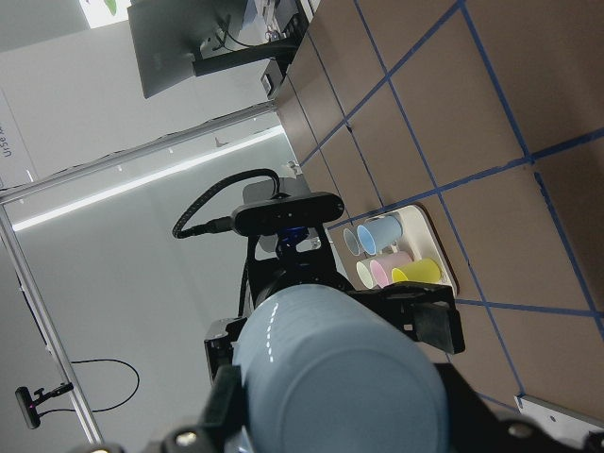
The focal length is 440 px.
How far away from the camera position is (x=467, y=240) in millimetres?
815

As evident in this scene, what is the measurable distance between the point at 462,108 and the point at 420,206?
27.0 centimetres

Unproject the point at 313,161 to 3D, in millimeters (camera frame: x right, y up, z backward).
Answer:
(31, 203, -1378)

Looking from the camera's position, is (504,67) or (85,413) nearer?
(504,67)

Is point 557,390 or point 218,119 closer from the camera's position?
point 557,390

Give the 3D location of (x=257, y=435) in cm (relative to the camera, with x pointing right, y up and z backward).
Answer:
(-1.3, -5.7, -12.0)

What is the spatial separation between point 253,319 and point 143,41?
111.5cm

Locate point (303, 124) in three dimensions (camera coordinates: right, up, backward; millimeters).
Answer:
(-2, 312, -1337)

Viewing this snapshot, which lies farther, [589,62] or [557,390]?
[557,390]

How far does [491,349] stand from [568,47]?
0.60 metres

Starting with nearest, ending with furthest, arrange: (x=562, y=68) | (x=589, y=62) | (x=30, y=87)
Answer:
(x=589, y=62) → (x=562, y=68) → (x=30, y=87)

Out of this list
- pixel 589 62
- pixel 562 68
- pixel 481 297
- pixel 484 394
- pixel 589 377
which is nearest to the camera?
pixel 589 62

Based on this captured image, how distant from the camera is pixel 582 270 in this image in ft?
1.98

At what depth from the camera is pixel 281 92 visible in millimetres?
1410

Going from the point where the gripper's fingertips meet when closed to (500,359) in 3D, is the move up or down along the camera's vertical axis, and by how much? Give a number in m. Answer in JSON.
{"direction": "down", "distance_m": 0.206}

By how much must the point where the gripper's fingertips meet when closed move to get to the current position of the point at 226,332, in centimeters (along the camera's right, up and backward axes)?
(-5.5, -0.1, -8.3)

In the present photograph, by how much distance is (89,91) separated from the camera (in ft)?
7.80

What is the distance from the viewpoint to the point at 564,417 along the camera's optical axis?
2.438 ft

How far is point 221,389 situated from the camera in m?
0.14

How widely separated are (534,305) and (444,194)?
246 mm

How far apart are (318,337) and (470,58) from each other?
626 mm

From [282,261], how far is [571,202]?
455mm

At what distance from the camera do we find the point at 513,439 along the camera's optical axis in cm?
10.3

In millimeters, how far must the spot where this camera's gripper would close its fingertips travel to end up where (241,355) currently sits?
36

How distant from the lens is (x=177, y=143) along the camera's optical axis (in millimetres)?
1522

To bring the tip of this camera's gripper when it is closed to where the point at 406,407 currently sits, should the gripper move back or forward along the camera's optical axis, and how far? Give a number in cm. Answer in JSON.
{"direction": "back", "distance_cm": 3.7}

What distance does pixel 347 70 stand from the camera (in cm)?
96.8
